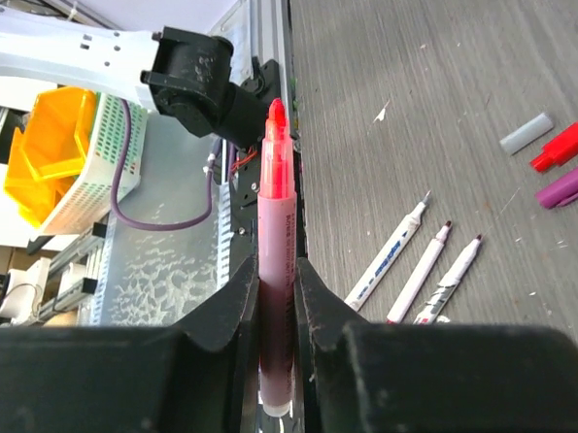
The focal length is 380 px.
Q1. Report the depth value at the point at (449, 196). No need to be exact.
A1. About 0.28 m

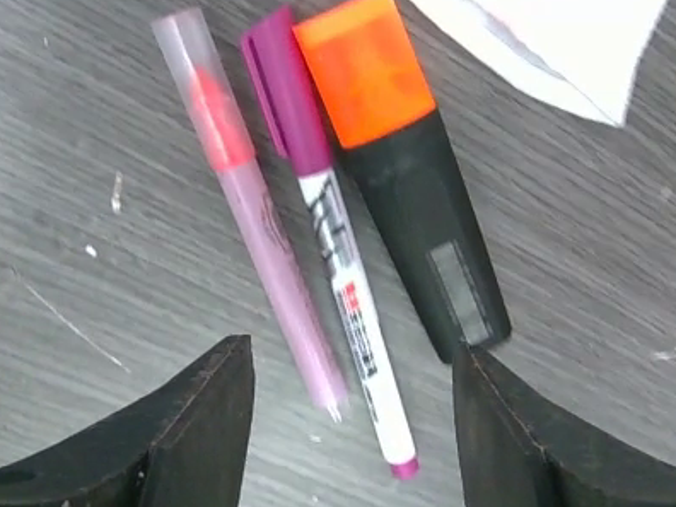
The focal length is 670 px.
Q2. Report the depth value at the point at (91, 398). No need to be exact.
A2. About 0.19 m

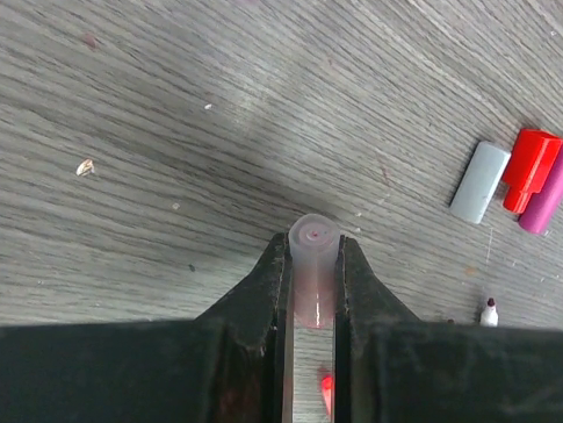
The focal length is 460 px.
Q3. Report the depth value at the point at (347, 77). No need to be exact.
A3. About 0.13 m

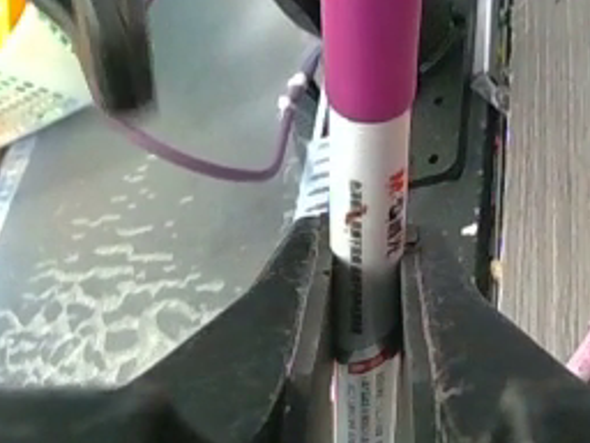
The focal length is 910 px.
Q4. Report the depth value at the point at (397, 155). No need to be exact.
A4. About 0.11 m

